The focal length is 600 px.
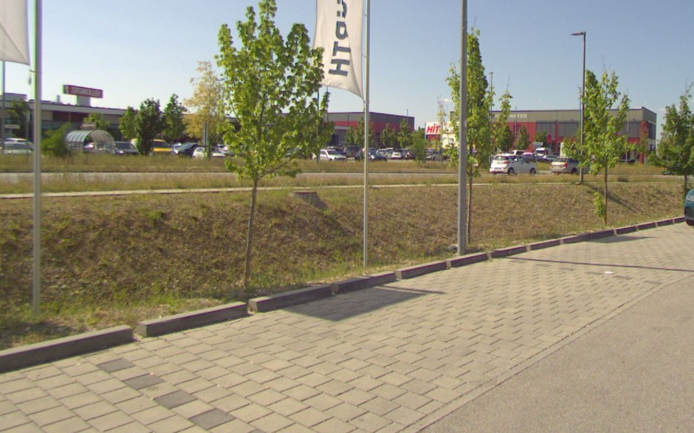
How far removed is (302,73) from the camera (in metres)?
11.6

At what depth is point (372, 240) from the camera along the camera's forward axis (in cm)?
1570

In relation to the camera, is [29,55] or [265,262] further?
[265,262]

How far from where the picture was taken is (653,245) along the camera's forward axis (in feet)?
33.2

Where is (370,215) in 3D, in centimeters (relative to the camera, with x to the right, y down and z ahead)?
(69, -3, 1671)

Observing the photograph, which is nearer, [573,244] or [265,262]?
[573,244]

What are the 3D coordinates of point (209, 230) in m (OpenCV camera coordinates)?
(-2.93, 0.27, 13.36)

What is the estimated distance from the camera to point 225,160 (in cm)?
1066

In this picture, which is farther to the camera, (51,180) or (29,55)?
(51,180)

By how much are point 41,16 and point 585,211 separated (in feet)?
68.7

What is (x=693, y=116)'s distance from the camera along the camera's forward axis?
24020mm

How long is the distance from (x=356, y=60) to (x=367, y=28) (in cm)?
76

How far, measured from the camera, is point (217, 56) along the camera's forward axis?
10.0 metres

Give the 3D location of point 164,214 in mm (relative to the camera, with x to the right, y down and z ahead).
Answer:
(-3855, -75, 13199)

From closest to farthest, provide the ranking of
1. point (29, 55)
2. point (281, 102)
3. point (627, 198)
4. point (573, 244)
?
point (29, 55) → point (573, 244) → point (281, 102) → point (627, 198)

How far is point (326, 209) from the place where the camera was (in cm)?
1571

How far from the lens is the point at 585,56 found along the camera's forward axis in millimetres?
27266

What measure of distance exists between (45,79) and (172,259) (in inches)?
168

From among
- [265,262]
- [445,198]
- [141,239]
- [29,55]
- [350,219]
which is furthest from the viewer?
[445,198]

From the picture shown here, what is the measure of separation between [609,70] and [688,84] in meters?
7.33

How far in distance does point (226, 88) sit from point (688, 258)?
794 centimetres

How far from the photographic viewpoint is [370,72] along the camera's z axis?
45.7ft

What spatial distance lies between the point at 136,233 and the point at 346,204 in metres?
5.95
